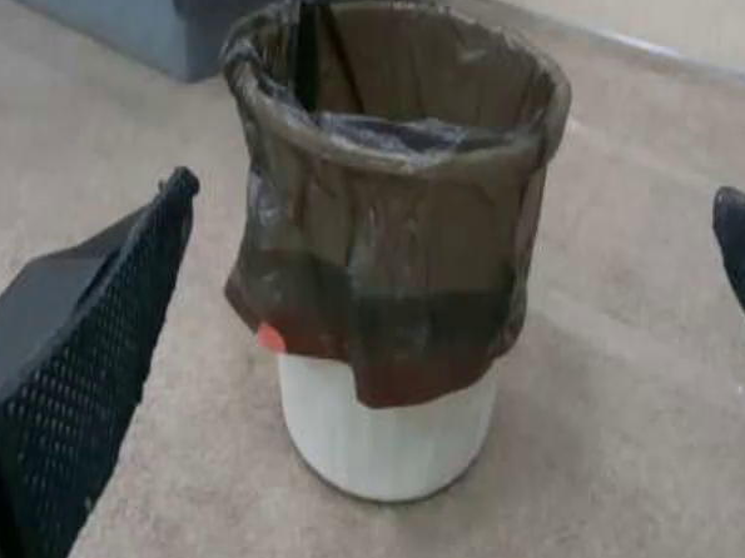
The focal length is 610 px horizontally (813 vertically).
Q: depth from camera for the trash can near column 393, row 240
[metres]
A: 0.369 metres
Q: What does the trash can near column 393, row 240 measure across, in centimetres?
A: 20.0 centimetres
